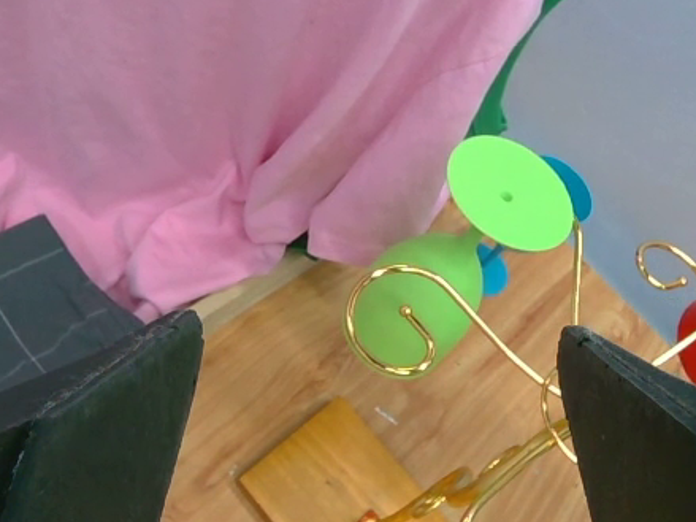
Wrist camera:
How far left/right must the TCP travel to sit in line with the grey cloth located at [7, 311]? The lateral shift required before the jaws line up with the grey cloth located at [7, 311] is 296 mm to the left.
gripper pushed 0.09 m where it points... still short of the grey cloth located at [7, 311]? yes
